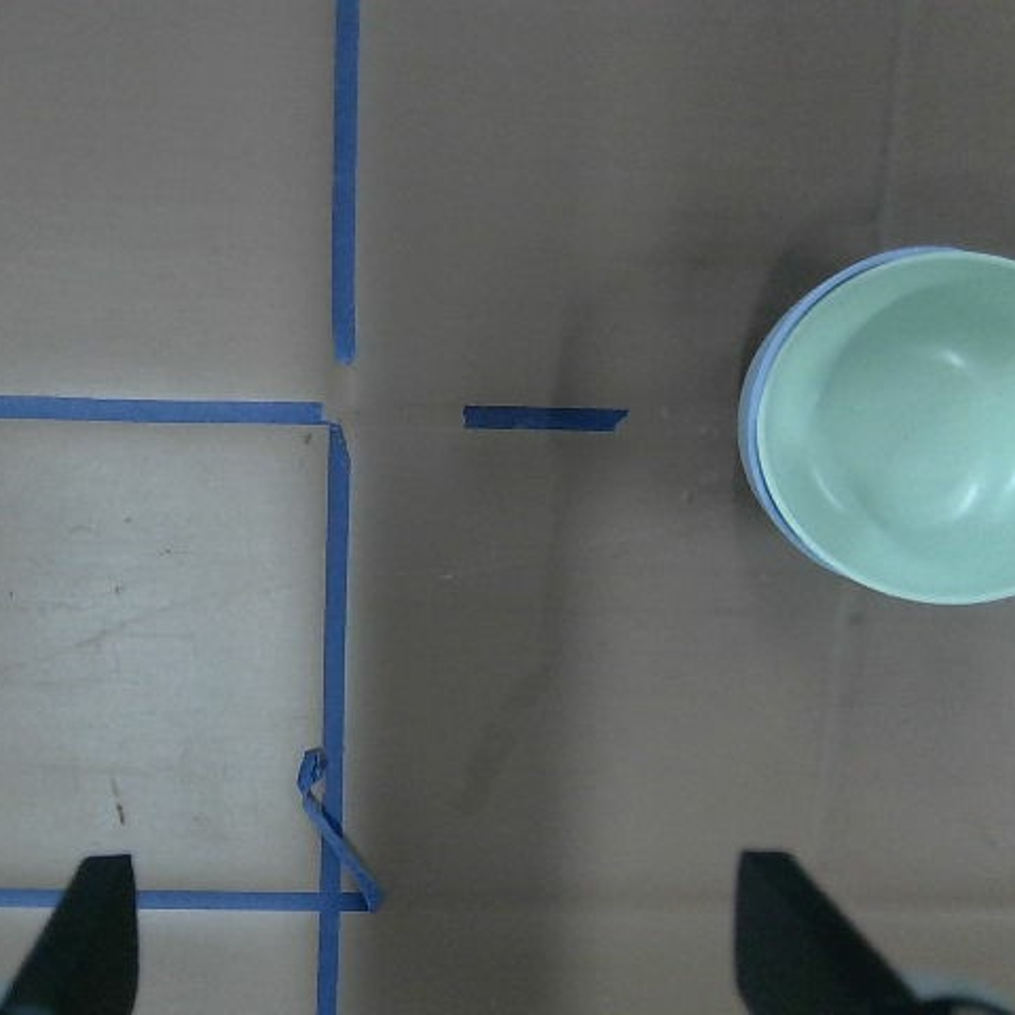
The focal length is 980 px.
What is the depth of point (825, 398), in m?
0.44
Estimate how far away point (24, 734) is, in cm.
46.6
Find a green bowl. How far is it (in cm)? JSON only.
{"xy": [920, 445], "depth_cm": 43.9}
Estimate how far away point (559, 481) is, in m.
0.45
